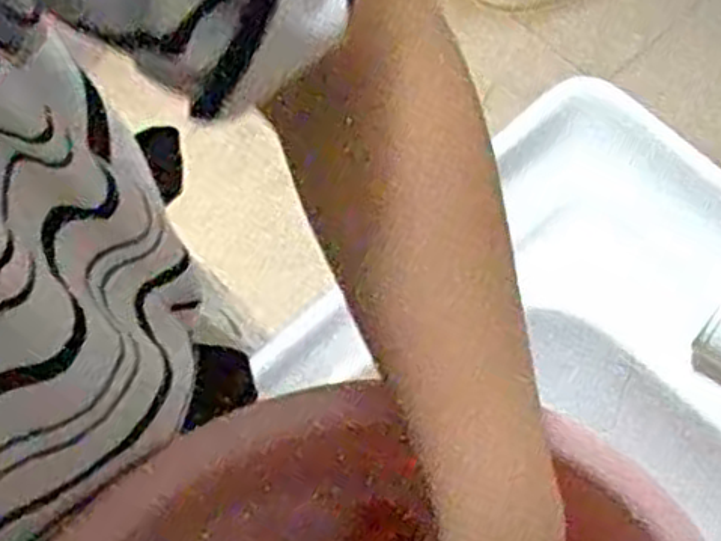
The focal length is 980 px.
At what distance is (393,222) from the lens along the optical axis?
0.338m

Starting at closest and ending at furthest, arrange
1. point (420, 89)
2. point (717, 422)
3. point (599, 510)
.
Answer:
point (420, 89) → point (599, 510) → point (717, 422)

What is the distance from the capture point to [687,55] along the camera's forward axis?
2.048 m

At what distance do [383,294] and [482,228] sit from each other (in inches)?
1.70

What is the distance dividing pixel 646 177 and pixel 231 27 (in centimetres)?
37.0

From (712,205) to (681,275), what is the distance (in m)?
0.047

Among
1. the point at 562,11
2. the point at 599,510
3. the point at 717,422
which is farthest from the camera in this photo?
the point at 562,11

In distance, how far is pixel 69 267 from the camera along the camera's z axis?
1.116 ft

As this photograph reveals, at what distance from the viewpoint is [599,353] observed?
0.580 m

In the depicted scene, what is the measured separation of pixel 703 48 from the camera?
1.964m

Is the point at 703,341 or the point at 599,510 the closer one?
the point at 599,510

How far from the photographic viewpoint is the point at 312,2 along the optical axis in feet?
0.932

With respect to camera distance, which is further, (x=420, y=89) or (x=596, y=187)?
(x=596, y=187)

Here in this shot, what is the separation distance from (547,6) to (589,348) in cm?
133.9

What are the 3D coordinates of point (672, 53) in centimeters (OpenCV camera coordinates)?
(68.4, -47.8, 207.5)

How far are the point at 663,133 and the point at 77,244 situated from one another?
0.385 metres

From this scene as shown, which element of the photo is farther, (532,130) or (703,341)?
(532,130)

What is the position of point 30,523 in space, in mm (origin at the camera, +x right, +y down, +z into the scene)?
(-122, 95, 387)

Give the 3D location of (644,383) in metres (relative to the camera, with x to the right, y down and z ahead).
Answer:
(0.170, 0.068, 0.569)

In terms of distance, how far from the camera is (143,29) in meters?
0.283

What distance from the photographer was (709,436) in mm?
553

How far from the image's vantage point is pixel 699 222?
57.4cm

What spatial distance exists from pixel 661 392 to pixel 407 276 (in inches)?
11.06
